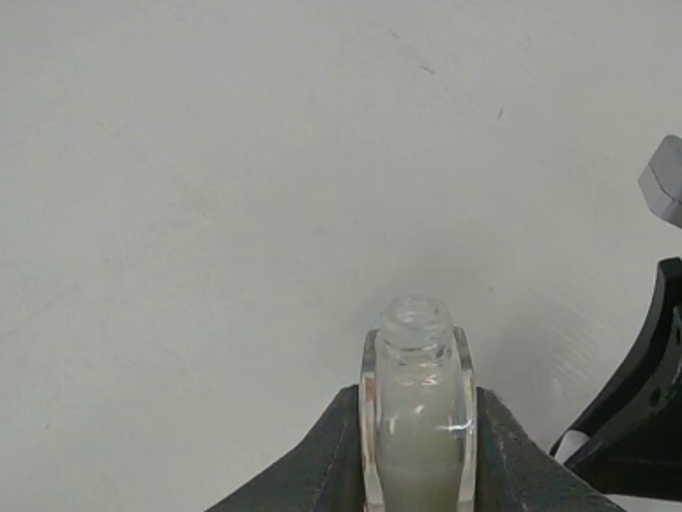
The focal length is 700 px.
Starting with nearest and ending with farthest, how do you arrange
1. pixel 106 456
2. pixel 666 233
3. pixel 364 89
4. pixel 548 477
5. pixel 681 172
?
1. pixel 548 477
2. pixel 681 172
3. pixel 106 456
4. pixel 666 233
5. pixel 364 89

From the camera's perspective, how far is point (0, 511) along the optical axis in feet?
1.163

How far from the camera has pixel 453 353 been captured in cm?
12.4

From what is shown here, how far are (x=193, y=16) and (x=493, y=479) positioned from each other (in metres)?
0.527

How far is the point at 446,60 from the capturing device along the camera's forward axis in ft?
1.860

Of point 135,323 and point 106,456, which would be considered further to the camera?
point 135,323

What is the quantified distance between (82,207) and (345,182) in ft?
0.550

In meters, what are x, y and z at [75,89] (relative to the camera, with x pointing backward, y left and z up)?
(-0.508, 0.178, 0.112)

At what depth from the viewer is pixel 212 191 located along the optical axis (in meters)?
0.474

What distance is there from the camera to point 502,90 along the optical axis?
55.7cm

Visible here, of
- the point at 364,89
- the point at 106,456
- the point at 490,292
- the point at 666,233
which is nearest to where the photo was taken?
the point at 106,456

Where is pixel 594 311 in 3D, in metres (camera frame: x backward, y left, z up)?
(-0.453, -0.172, -0.037)

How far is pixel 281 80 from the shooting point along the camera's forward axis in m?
0.534

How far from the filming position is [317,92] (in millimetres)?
532

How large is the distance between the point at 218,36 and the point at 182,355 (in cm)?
26.3

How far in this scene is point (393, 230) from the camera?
47.2 centimetres

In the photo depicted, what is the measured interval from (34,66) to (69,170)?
0.094m

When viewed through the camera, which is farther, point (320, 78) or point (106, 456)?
point (320, 78)

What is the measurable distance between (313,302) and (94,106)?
0.679ft

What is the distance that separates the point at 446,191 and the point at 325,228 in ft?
0.305

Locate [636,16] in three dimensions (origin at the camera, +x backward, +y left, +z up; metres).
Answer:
(-0.629, -0.272, 0.221)

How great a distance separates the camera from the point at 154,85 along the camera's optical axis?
51.8 centimetres
